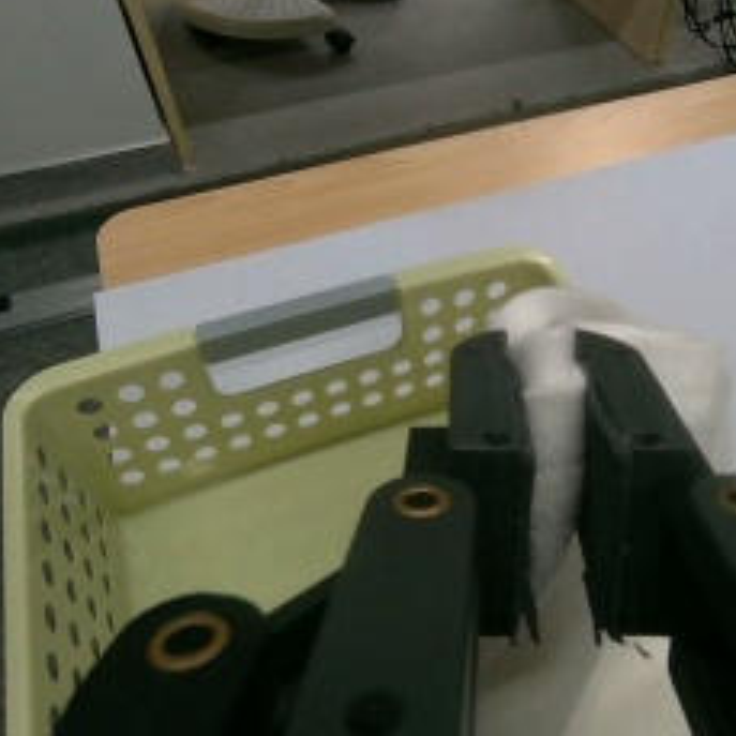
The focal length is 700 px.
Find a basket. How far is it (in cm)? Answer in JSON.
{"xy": [188, 486], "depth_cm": 30.3}
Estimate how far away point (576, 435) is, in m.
0.101
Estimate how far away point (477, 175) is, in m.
0.491
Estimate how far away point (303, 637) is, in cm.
6.7
